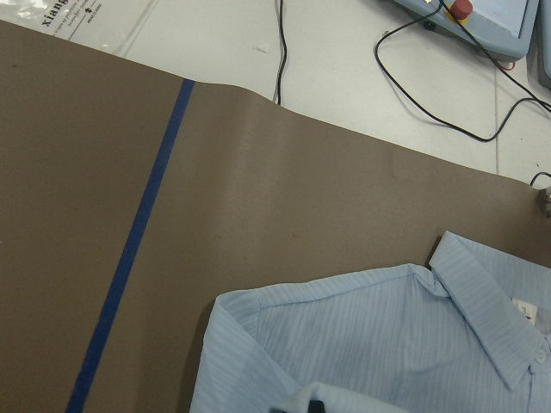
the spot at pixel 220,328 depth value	289 mm
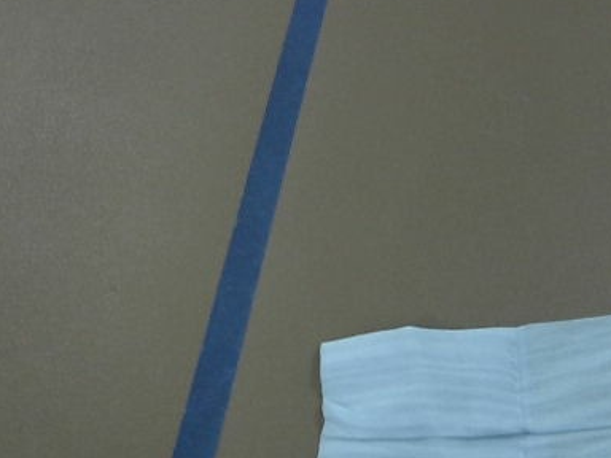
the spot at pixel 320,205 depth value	202 mm
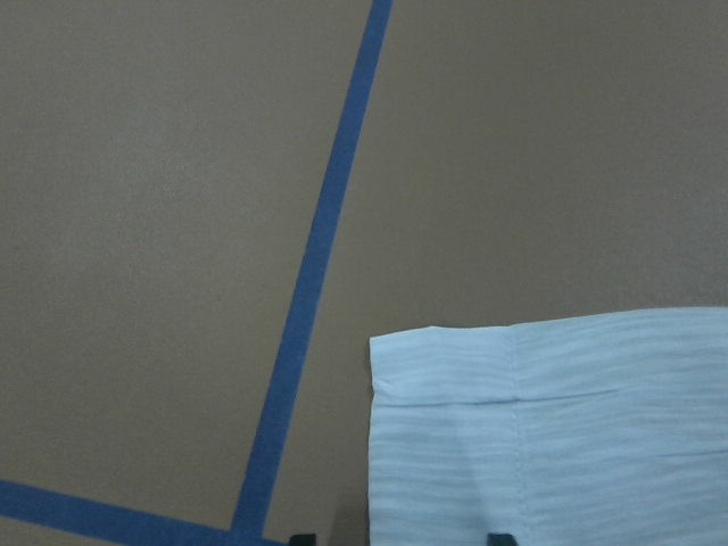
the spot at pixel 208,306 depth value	193 mm
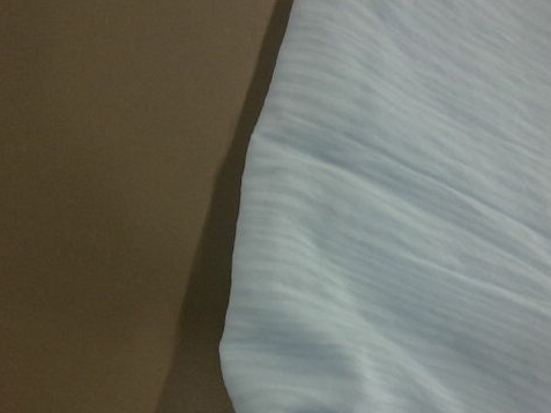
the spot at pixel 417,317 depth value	188 mm
